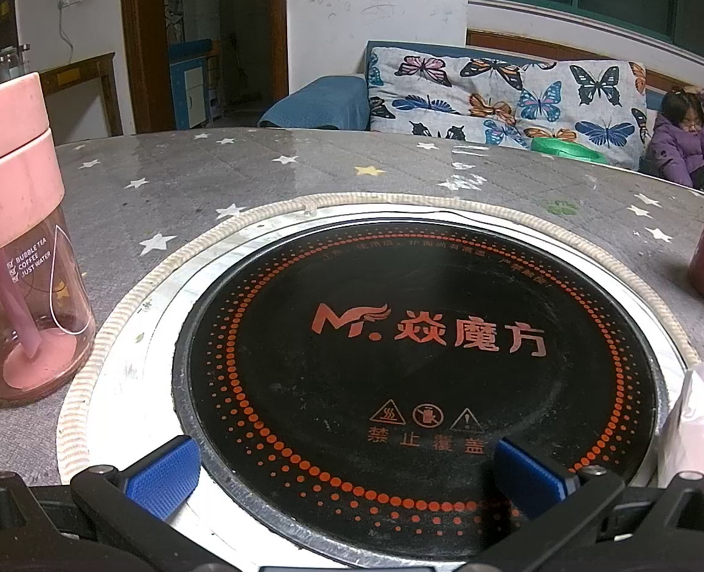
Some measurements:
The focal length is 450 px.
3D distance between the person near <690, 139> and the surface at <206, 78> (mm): 3157
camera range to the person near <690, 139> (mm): 1339
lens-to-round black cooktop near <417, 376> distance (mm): 187
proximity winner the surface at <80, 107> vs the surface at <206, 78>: surface at <80, 107>
